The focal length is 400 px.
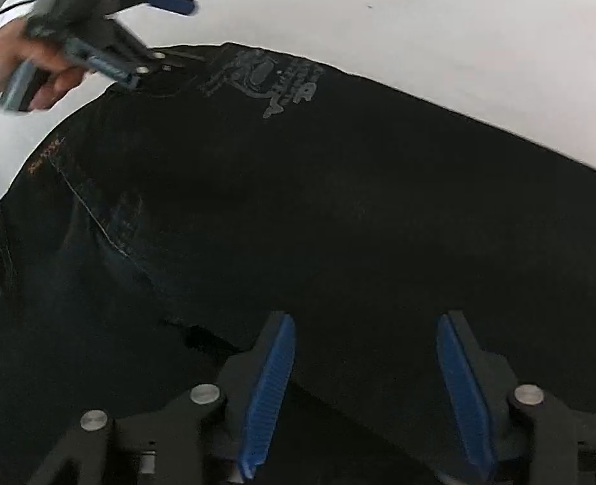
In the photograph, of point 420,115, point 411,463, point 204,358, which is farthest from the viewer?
point 420,115

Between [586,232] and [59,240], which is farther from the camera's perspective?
[59,240]

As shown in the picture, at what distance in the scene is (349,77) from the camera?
302 mm

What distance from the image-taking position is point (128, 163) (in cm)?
30.2

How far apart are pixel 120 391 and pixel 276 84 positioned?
26.1cm

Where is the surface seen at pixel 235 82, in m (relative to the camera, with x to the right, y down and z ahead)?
(-0.059, -0.140, 0.330)

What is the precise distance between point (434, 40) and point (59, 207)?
1.213 ft

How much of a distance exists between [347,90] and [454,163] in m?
0.110

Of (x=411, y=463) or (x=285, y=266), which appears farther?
(x=285, y=266)

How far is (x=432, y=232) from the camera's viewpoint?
0.212 m

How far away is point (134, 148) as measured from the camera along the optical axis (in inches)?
12.28

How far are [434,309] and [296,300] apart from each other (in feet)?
0.230

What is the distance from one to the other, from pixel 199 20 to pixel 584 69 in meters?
0.444

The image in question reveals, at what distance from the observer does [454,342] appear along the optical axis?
0.319ft

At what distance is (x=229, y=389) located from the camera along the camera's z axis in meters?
0.088

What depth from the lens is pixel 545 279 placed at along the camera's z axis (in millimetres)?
179

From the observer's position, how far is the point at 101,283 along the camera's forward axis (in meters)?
0.248

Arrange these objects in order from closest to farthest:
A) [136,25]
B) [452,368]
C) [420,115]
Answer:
[452,368] < [420,115] < [136,25]

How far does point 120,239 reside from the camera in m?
0.261

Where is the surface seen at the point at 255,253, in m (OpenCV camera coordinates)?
(-0.024, 0.006, 0.224)

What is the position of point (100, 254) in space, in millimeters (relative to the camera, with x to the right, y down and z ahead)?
(-144, 10, 261)

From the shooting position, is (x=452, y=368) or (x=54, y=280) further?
(x=54, y=280)

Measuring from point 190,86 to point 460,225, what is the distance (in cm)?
27.3
